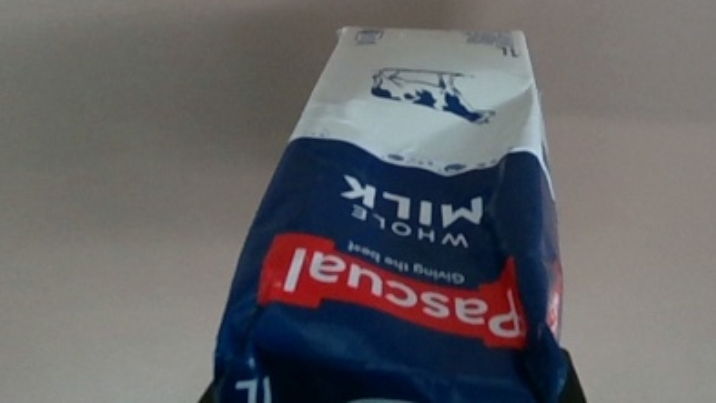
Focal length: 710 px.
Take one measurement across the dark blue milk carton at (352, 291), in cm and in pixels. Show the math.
Physical size ≈ 6.2 cm
Edge pixels: (232, 291), (560, 291)
Size in the image = 560 - 232 = 328 px
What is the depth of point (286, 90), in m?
0.400
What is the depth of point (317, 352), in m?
0.117
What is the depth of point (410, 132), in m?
0.190
